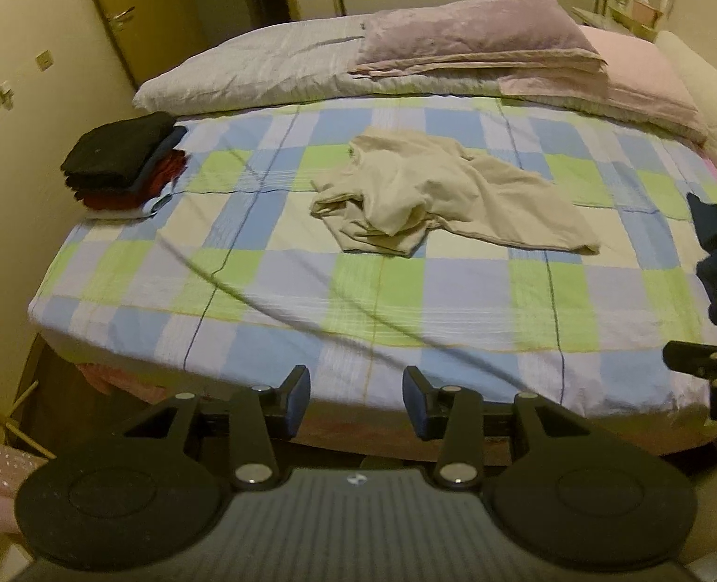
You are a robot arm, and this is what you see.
Q1. Point to the bed, then give the depth in cm.
A1. [129, 327], 56.5 centimetres

